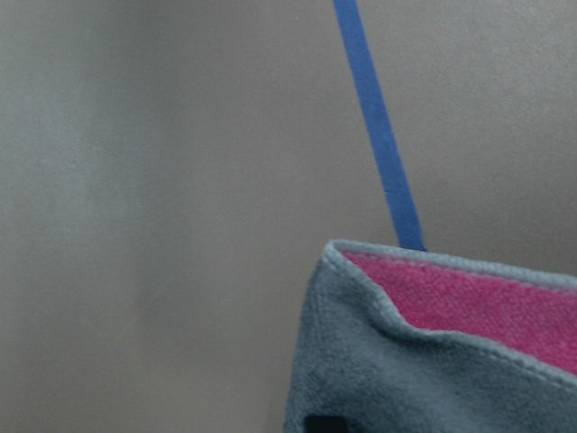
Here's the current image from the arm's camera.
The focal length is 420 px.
[request] Is pixel [432, 197] nearer the camera than pixel [471, 309] is? Return a boolean.
[reply] False
[request] Give the depth of pixel [567, 289] relative to the camera. Give it in inches.
[reply] 5.6 inches.
[request] Is pixel [84, 216] or is pixel [296, 365] the farther one from the camera?
[reply] Pixel [84, 216].
[request] distance from camera to pixel [510, 195], in inches?
[reply] 6.4 inches.
[request] What's the depth of pixel [186, 49] in this frame, in inches?
[reply] 8.9 inches.
